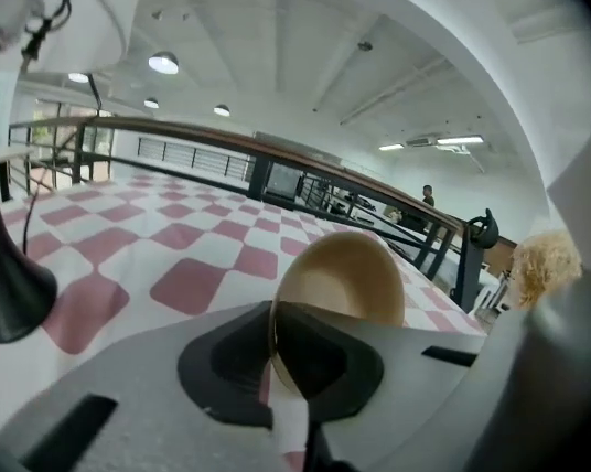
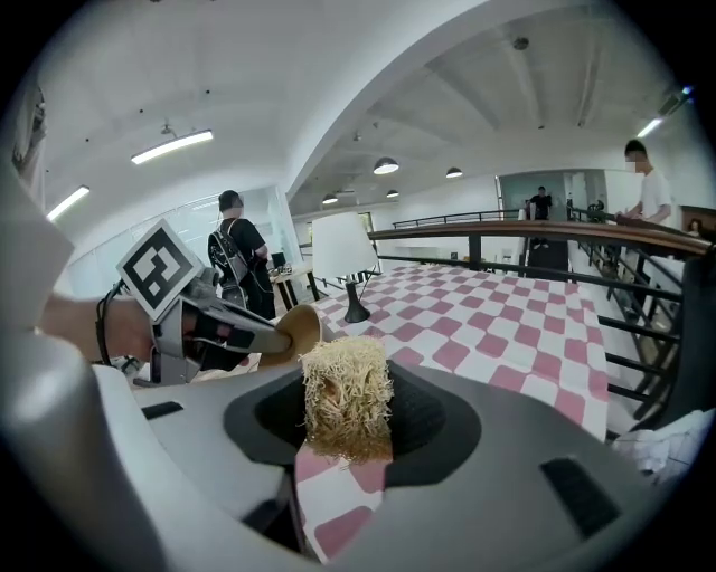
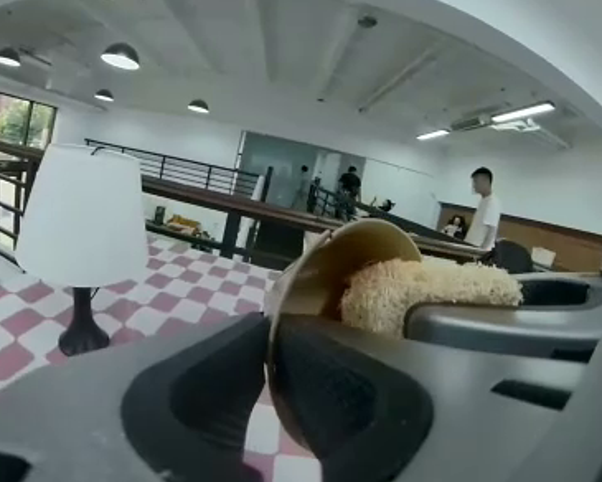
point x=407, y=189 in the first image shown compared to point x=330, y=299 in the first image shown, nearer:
Point x=330, y=299 in the first image shown
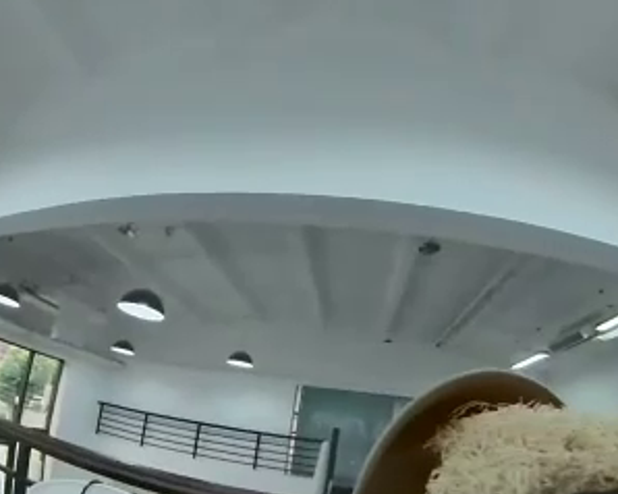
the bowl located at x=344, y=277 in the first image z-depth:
0.15 meters
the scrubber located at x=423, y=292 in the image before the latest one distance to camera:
0.12 meters
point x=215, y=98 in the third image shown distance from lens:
5.66 meters
